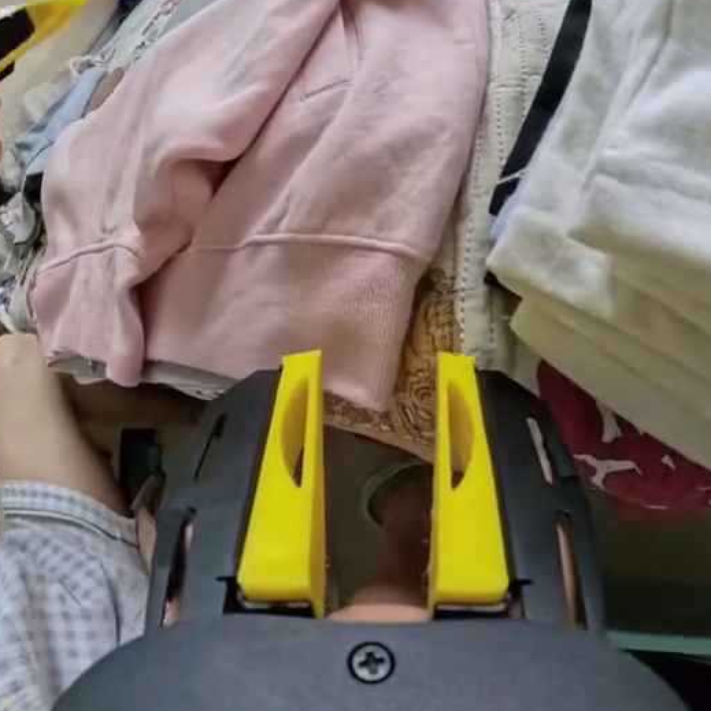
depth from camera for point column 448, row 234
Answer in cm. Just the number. 27.5
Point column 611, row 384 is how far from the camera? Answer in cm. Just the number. 16.8
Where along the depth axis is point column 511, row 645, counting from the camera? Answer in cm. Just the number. 4.5
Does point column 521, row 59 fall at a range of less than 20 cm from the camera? no
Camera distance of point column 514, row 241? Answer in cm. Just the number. 18.4
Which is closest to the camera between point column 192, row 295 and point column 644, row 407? point column 644, row 407
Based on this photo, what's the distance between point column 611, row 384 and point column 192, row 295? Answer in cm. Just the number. 34.9
